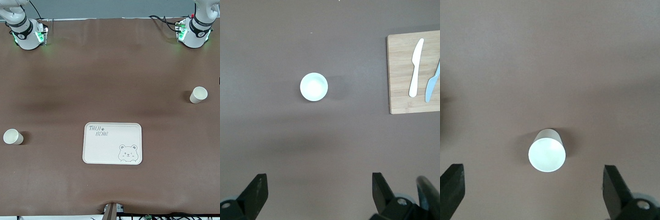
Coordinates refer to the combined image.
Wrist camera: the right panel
Prompt: aim check on the white cup at pixel [546, 150], tolerance 50 millimetres
Write 1 for yes and 0 for no.
Response: 0

Prompt: would 500 millimetres of forward travel leave the gripper short of the white cup at pixel [546, 150]
Write 1 for yes and 0 for no.
Response: 0

